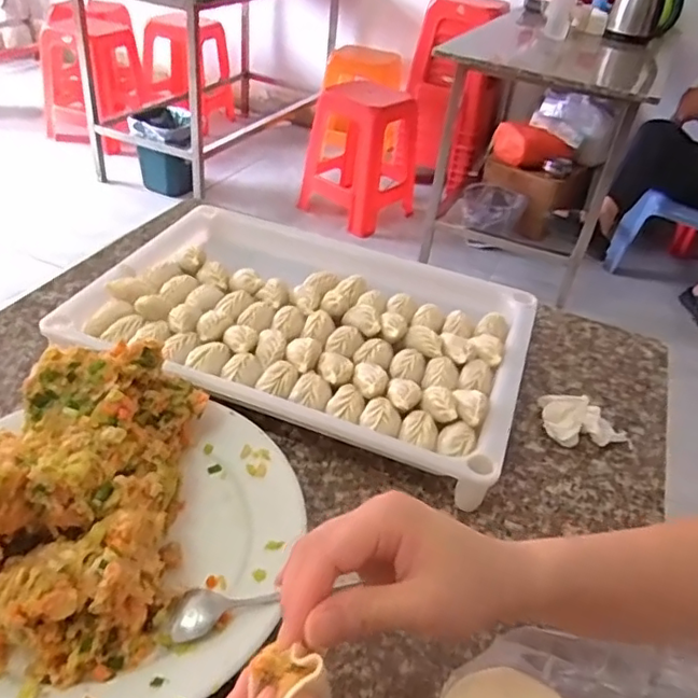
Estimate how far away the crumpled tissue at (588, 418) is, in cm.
52.2
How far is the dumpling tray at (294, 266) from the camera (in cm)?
57.1
